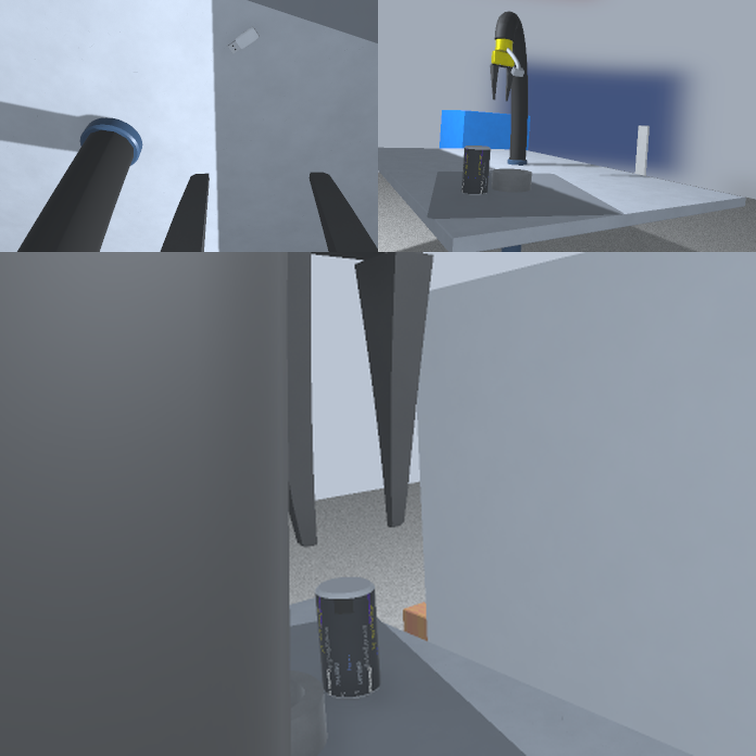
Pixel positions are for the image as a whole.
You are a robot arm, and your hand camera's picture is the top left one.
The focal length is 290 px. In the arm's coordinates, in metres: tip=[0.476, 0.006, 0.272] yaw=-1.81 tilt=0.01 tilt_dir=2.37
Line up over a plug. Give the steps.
Plug: pixel (243, 39)
Where the gripper would land: (243, 6)
Offset right in the image ≈ 0.001 m
Offset up in the image ≈ -0.036 m
Image right, in the arm's axes = (cos(yaw), sin(yaw)) = (cos(-1.81), sin(-1.81)) = (-0.237, -0.972)
Image up, in the arm's axes = (-sin(yaw), cos(yaw)) = (0.972, -0.237)
Move = offset right × image right + offset up × image up = 0.001 × (-0.237, -0.972) + (-0.036) × (0.972, -0.237) = (-0.035, 0.008) m
New position = tip + move = (0.476, 0.006) + (-0.035, 0.008) = (0.441, 0.014) m
Distance to move = √((-0.035)² + 0.008²) = 0.036 m
Lined up to begin with (within 0.02 m)? 0.036 ≥ 0.02, so no
